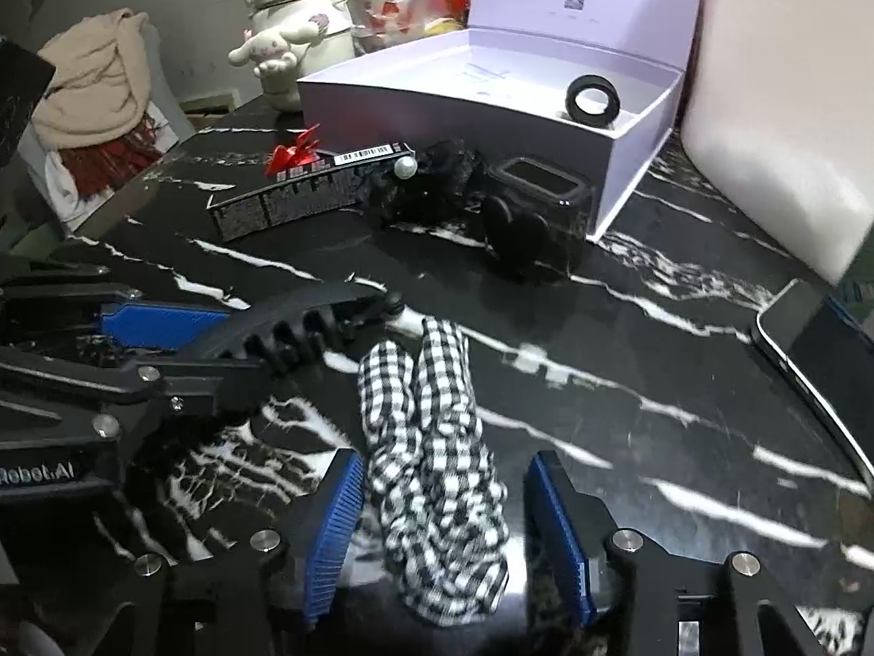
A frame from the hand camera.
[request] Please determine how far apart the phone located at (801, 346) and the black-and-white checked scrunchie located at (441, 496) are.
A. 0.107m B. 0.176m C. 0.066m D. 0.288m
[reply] B
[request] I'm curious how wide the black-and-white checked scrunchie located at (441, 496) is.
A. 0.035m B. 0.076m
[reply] A
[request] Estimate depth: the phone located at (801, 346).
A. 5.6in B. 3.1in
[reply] A
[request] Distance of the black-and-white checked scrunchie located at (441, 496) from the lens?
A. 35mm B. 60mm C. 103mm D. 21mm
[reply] C
